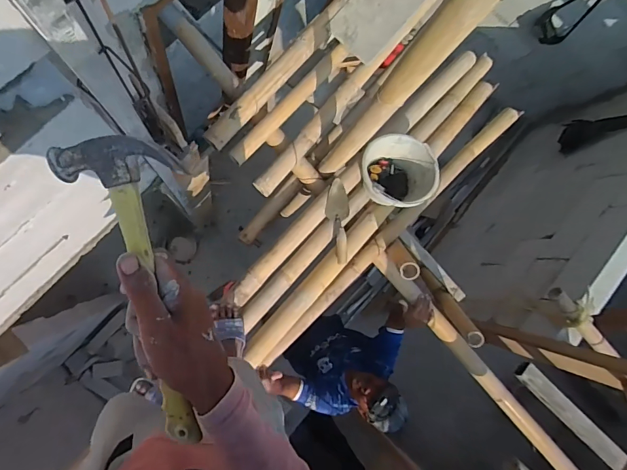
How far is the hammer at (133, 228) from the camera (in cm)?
34.6
